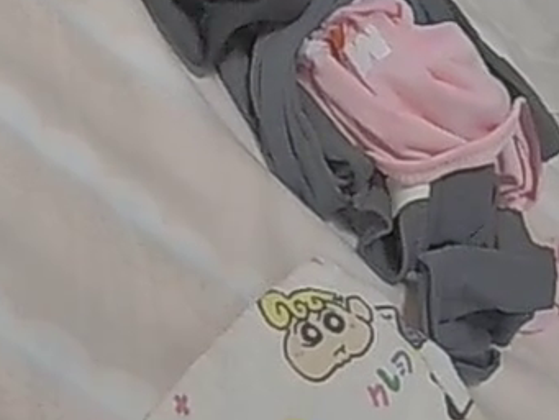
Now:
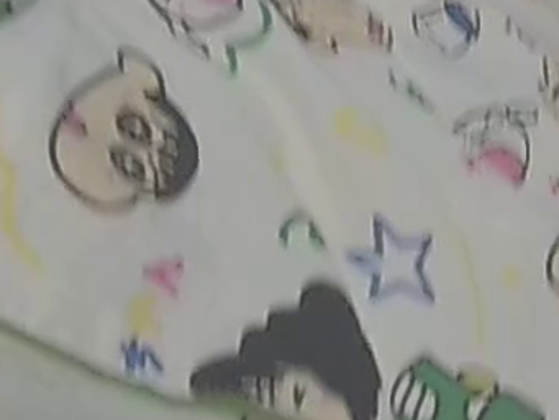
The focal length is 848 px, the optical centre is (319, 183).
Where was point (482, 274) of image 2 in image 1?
out of view
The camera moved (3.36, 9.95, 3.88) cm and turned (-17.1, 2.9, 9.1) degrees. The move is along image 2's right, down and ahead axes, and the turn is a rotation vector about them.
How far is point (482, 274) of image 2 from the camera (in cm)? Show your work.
Match in image 1: out of view, so can't triangulate
Estimated depth ≈ 25.7 cm
